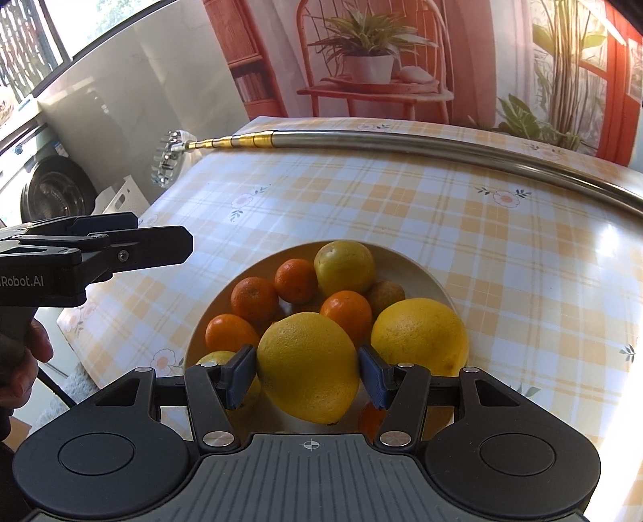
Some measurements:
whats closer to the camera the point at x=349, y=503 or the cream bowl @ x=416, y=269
Closer: the point at x=349, y=503
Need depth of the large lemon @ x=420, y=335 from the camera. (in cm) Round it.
I'd estimate 16 centimeters.
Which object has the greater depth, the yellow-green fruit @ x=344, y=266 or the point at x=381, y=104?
The point at x=381, y=104 is farther.
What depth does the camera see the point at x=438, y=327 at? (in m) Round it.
0.17 meters, roughly.
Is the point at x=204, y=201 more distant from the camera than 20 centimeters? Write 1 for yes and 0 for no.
1
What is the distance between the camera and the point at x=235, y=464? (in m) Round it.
I'd say 0.05 meters.
